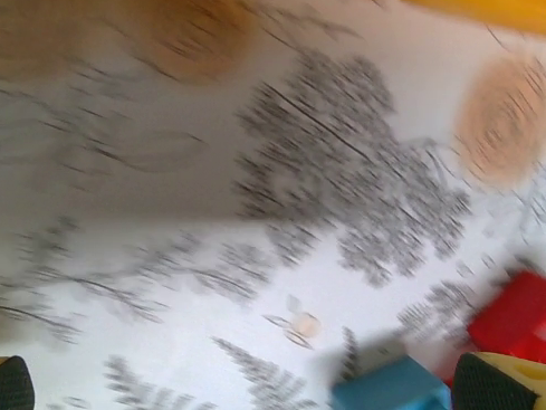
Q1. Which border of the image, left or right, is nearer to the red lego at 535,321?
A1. Right.

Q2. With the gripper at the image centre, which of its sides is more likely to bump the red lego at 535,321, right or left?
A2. Right.

